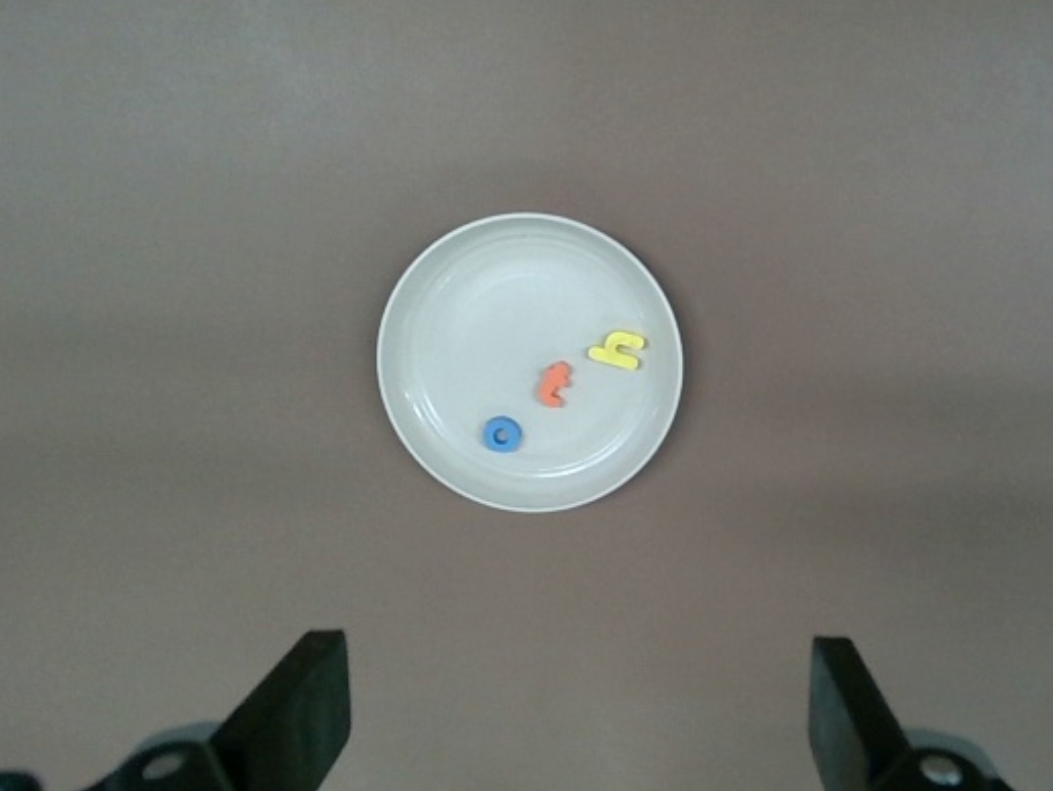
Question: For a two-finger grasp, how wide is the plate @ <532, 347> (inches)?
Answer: approximately 7.8 inches

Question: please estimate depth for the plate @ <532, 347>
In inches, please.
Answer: approximately 20.9 inches

